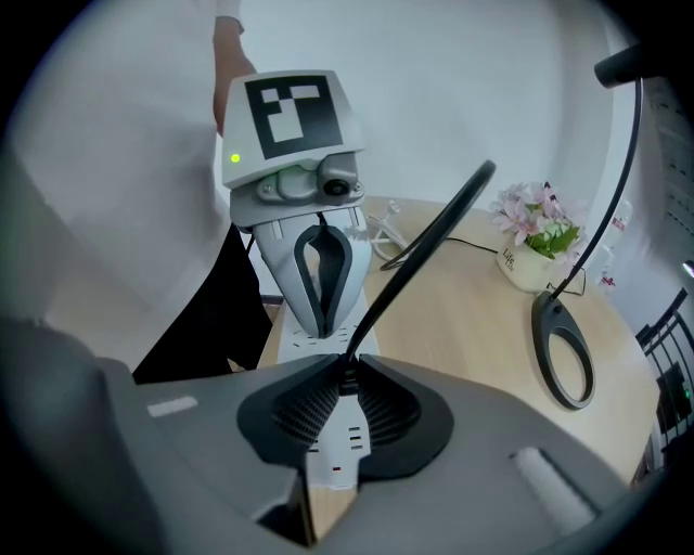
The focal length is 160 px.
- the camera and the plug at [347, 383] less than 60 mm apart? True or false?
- False
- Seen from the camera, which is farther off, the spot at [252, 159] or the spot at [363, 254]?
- The farther one is the spot at [363, 254].
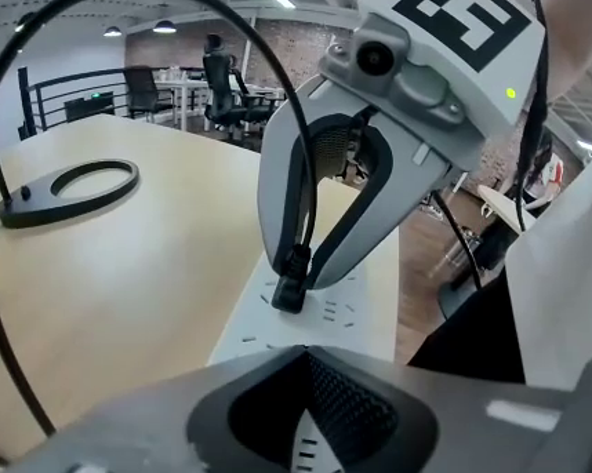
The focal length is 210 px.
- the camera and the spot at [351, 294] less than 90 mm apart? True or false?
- False
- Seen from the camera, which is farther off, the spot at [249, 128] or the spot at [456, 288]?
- The farther one is the spot at [249, 128].
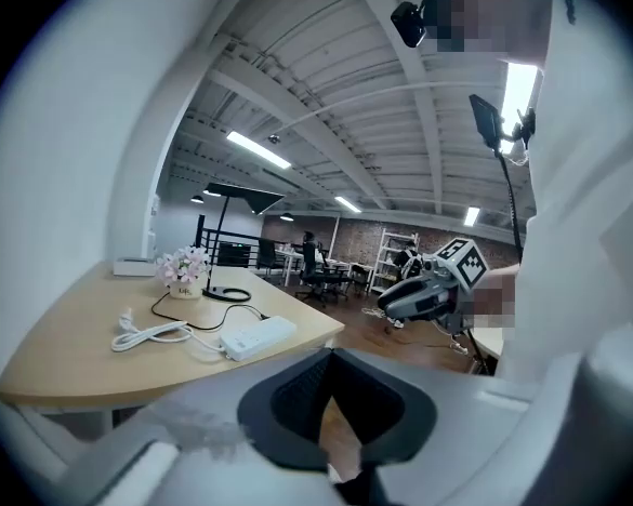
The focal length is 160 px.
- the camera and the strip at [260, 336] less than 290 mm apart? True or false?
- False
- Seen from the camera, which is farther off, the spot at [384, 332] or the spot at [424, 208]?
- The farther one is the spot at [424, 208].
